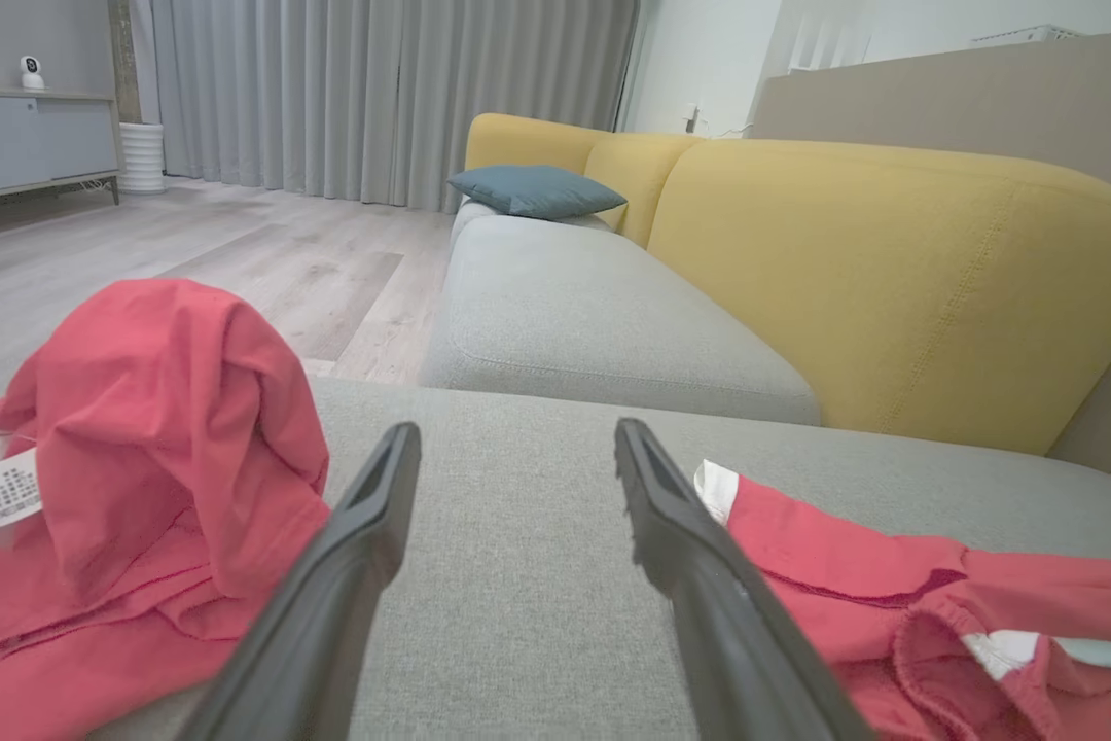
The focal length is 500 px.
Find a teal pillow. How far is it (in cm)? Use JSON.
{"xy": [535, 191], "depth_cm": 163.5}
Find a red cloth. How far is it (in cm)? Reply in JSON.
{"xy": [96, 615], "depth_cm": 18.9}
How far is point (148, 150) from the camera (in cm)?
262.0
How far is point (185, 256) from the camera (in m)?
1.85
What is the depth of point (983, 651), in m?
0.20
